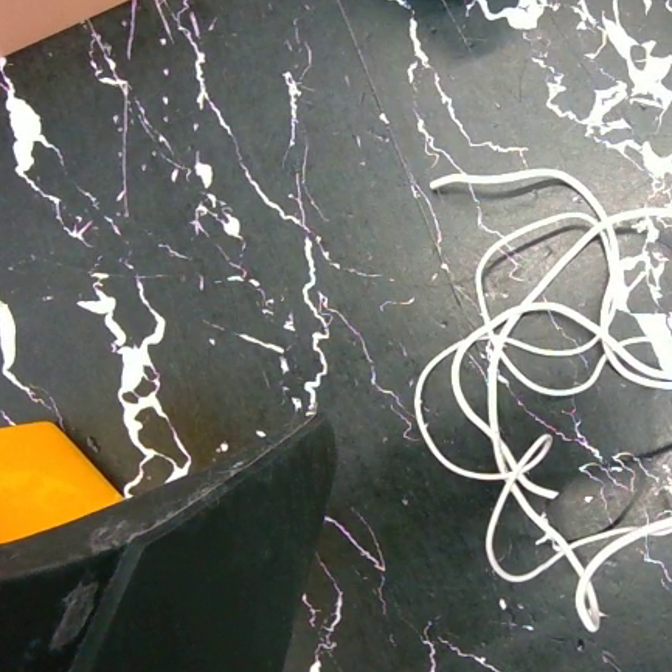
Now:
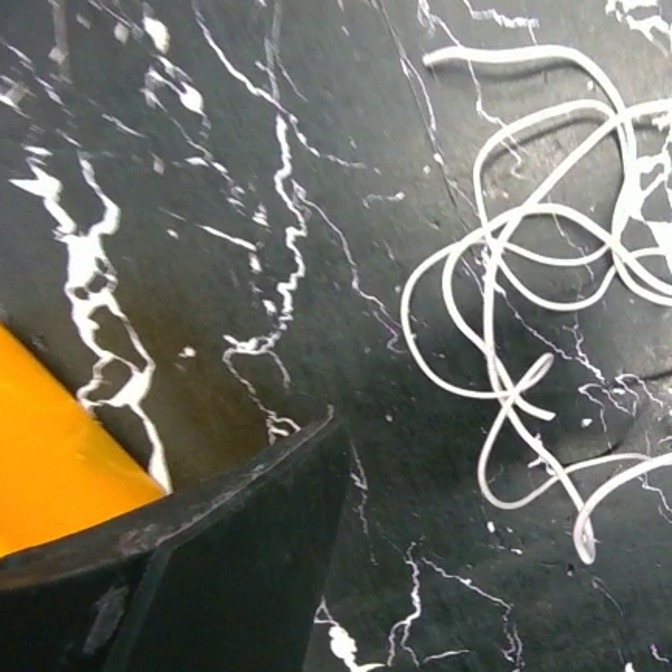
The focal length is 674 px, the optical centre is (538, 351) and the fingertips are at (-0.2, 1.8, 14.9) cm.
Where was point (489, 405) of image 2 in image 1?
[496, 485]
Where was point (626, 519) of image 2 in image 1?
[631, 592]
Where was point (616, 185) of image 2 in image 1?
[603, 282]
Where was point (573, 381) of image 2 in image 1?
[573, 461]
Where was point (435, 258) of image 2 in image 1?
[444, 354]
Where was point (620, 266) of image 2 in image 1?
[610, 354]
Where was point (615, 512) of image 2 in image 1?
[620, 586]
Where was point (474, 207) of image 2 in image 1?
[477, 307]
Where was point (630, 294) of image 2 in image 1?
[621, 378]
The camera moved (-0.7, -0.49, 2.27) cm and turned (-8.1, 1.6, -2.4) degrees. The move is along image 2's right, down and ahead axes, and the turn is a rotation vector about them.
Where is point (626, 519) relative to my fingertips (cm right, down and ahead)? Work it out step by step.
In image 1: (631, 592)
Lens distortion: small
Without the rotation = (631, 592) rotated by (8.1, -1.6, 2.4) degrees = (601, 492)
Disparity in y = 492 - 519 = -27 px
Pixels from centre = 492 - 351 = 141 px
Depth = (focal length * move down - pixels from centre * move ahead) / disparity = (674 * (-0.49) - 141 * 2.27) / (-27) = (-330.26 - 320.07) / (-27) = -650.33 / (-27) = 24.1 cm
Right of the camera = (x - centre x) * depth / focal length = (626 - 538) * 24.1 / 674 = 3.1 cm
Down from the camera = (y - centre y) * depth / focal length = (519 - 351) * 24.1 / 674 = 6.0 cm
From the fingertips = (right, down, depth) - fingertips = (3.1, 6.0, 24.1) - (-0.2, 1.8, 14.9) = (3.3, 4.2, 9.2) cm
Between the fingers? no
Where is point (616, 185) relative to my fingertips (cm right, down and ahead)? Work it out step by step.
In image 1: (603, 282)
Lens distortion: small
Without the rotation = (603, 282) rotated by (8.1, -1.6, 2.4) degrees = (590, 186)
Disparity in x = 590 - 616 = -26 px
Pixels from centre = 590 - 538 = 52 px
Depth = (focal length * move right - pixels from centre * move ahead) / disparity = (674 * (-0.7) - 52 * 2.27) / (-26) = (-471.8 - 118.04) / (-26) = -589.84 / (-26) = 22.7 cm
Right of the camera = (x - centre x) * depth / focal length = (616 - 538) * 22.7 / 674 = 2.6 cm
Down from the camera = (y - centre y) * depth / focal length = (185 - 351) * 22.7 / 674 = -5.6 cm
From the fingertips = (right, down, depth) - fingertips = (2.6, -5.6, 22.7) - (-0.2, 1.8, 14.9) = (2.8, -7.4, 7.8) cm
Between the fingers? no
